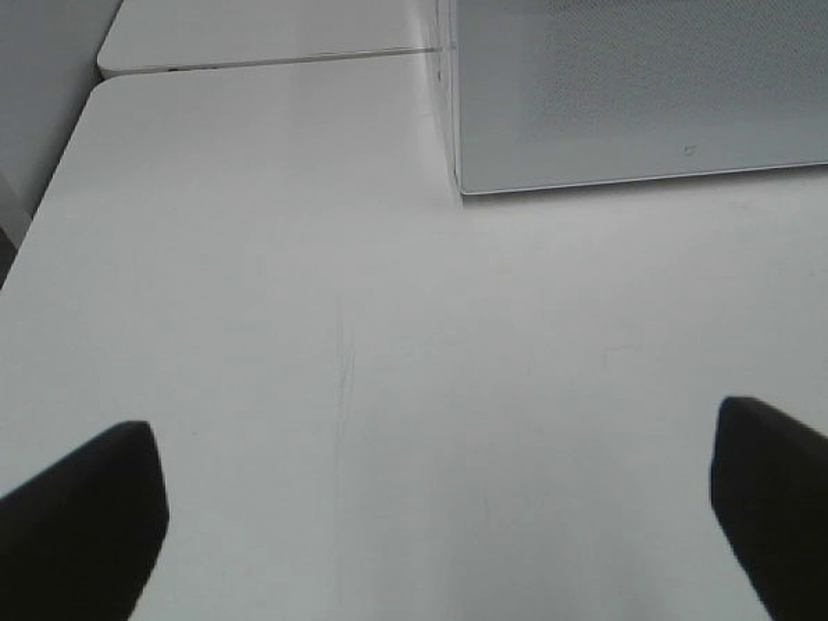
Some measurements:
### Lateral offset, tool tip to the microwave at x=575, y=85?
9.5 centimeters to the right.

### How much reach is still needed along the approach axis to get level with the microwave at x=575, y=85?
37.6 centimeters forward.

